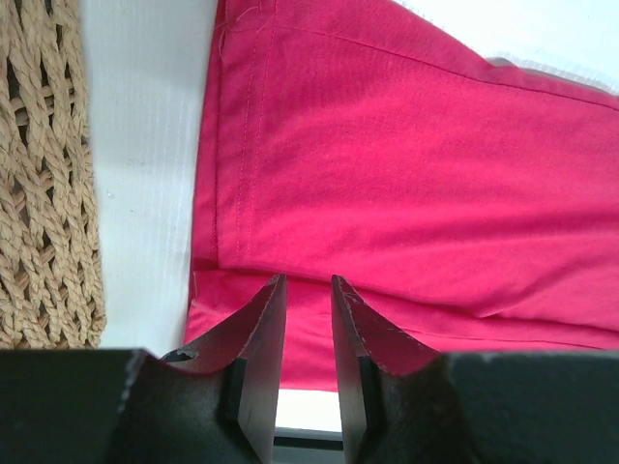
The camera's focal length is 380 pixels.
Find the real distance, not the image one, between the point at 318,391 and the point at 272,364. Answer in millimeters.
255 millimeters
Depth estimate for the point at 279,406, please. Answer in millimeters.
359 millimeters
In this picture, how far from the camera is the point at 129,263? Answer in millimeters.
244 millimeters
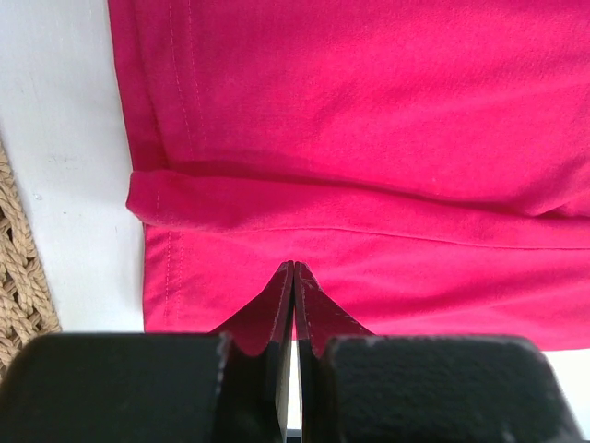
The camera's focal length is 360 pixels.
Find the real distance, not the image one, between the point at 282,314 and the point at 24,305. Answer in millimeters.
176 millimeters
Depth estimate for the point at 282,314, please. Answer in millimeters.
96 millimeters
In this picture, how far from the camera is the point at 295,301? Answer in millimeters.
114 millimeters
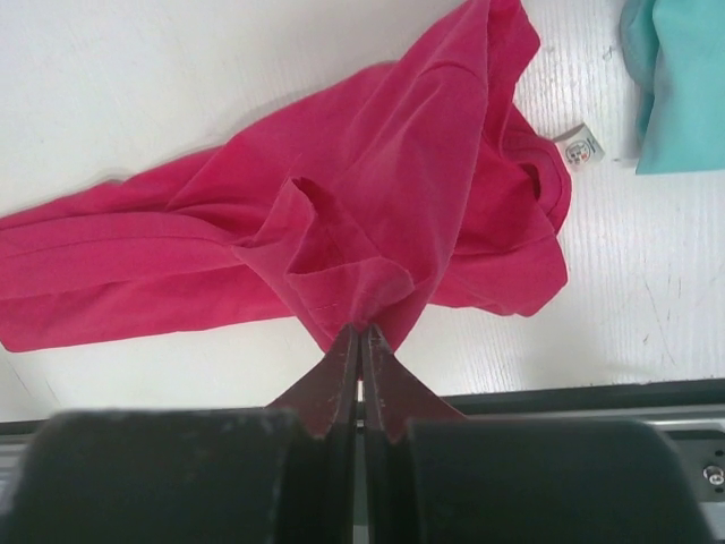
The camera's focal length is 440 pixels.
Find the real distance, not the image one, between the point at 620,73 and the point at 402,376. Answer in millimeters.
273 millimeters
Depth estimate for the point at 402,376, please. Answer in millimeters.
95 millimeters
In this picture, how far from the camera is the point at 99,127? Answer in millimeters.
372 millimeters
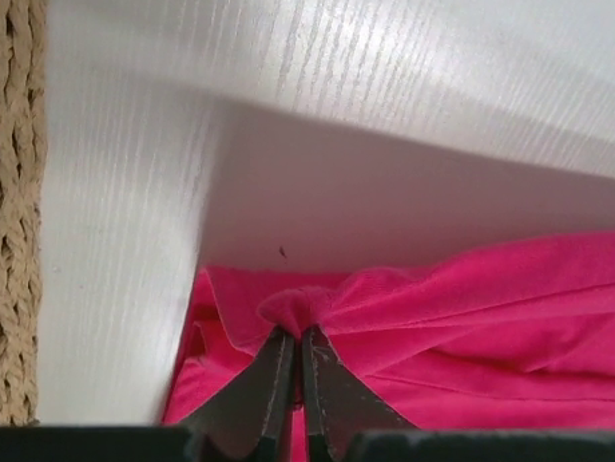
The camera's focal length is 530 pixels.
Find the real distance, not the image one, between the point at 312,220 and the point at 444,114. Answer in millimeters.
74 millimeters
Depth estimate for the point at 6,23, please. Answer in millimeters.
153 millimeters
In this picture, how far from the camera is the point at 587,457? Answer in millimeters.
31 millimeters
